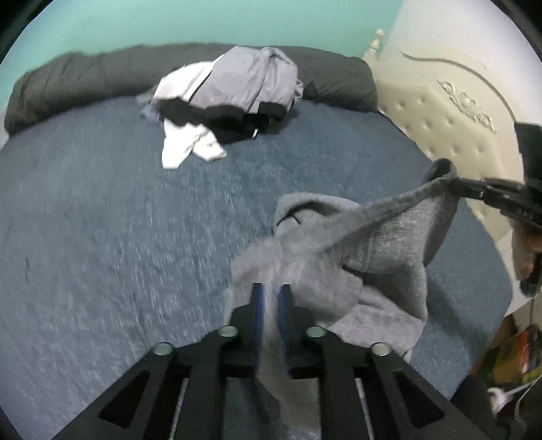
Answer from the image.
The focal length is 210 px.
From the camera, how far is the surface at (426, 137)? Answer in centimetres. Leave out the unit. 81.7
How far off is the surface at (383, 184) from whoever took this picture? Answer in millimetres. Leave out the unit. 574
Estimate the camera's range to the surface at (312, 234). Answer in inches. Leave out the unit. 6.0
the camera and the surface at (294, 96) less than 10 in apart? no
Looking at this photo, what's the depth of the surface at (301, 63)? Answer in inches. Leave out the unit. 30.5
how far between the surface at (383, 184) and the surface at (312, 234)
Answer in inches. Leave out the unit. 21.2
